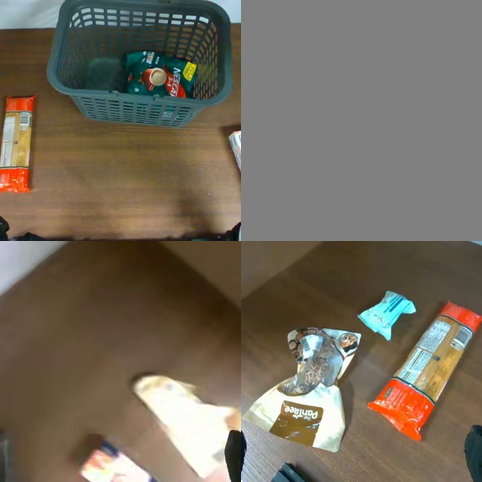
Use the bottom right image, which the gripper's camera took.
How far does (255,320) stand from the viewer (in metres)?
0.485

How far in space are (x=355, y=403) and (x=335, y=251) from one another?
0.449 meters

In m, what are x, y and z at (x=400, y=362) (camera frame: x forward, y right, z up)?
(0.429, 0.077, -0.002)

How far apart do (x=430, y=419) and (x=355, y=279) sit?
382 mm

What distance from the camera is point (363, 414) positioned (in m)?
0.377

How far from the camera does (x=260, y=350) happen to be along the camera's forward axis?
1.457 feet

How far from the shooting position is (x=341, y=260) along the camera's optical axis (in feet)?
1.945

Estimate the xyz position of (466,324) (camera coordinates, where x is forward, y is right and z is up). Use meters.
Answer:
(0.437, 0.213, 0.075)

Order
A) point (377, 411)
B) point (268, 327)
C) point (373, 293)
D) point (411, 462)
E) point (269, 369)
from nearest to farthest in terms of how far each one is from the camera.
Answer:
point (411, 462) → point (377, 411) → point (269, 369) → point (268, 327) → point (373, 293)

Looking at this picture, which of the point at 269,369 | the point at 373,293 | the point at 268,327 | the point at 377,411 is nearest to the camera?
the point at 377,411

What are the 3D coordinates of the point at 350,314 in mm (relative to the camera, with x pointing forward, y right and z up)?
(494, -25, 107)

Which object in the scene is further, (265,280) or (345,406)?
(265,280)

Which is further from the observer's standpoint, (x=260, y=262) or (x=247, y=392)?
(x=260, y=262)

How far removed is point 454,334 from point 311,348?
27.6 cm

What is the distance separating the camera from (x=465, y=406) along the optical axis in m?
0.384

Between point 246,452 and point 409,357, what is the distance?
1.051 ft

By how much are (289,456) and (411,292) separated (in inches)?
17.21

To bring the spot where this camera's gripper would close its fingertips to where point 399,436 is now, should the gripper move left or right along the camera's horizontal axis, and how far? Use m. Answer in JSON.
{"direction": "right", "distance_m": 0.063}

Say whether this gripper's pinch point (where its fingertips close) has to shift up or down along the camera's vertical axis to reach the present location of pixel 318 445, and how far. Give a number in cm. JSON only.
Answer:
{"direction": "down", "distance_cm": 9.6}

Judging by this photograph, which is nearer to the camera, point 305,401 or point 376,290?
point 305,401

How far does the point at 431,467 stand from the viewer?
33.5cm

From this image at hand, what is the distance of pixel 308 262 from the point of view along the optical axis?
588mm

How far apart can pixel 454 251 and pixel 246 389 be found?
63.4 cm

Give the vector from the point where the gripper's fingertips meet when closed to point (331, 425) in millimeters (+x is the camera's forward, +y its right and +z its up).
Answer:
(254, -48, -69)

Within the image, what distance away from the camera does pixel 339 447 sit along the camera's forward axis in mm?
348

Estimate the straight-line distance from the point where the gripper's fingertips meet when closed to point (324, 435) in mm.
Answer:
267

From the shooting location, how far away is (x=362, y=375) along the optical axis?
0.415m
